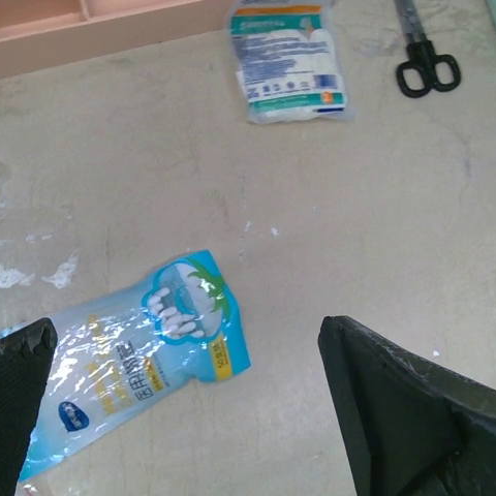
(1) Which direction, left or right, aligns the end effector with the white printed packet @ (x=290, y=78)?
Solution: right
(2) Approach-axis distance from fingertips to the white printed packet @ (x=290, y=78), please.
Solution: roughly 247 mm
